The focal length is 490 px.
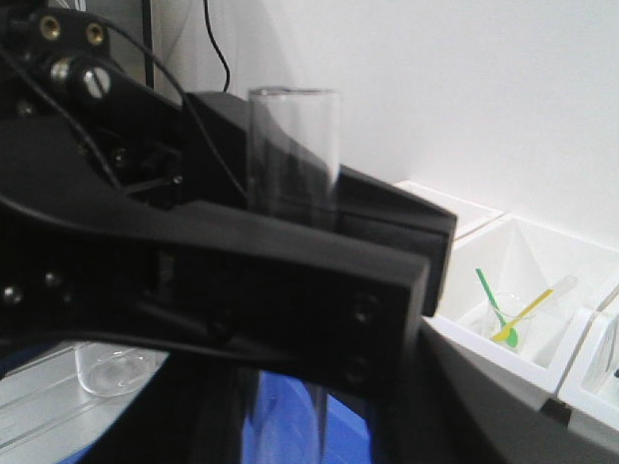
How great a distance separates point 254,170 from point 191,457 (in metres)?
0.053

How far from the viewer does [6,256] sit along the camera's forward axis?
79 mm

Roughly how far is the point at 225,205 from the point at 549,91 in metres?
0.580

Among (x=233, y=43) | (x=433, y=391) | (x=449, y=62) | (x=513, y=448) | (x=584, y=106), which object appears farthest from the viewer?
(x=233, y=43)

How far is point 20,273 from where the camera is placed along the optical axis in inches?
3.14

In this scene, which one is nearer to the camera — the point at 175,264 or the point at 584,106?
the point at 175,264

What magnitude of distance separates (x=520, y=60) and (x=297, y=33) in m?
0.388

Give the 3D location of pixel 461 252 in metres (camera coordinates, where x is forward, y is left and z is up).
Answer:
(0.565, -0.172, -0.024)

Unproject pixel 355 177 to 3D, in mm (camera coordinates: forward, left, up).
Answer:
(113, -11, 13)

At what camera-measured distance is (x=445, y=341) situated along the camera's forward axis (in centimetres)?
9.8

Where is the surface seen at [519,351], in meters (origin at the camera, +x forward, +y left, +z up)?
(0.570, -0.237, -0.135)

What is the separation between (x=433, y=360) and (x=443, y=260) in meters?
0.022

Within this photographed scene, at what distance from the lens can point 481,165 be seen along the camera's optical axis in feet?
2.221

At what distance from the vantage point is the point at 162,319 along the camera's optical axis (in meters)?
0.080

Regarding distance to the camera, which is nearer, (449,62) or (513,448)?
(513,448)

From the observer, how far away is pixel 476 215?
68.4 cm

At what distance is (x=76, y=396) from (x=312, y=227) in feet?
1.419

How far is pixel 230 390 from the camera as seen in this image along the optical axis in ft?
0.295

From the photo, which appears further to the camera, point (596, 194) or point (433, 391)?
point (596, 194)

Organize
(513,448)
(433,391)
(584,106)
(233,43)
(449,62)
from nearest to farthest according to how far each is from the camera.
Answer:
(513,448), (433,391), (584,106), (449,62), (233,43)

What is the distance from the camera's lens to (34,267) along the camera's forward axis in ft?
0.258

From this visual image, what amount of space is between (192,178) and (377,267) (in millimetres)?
77

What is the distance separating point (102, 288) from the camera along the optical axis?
79 millimetres
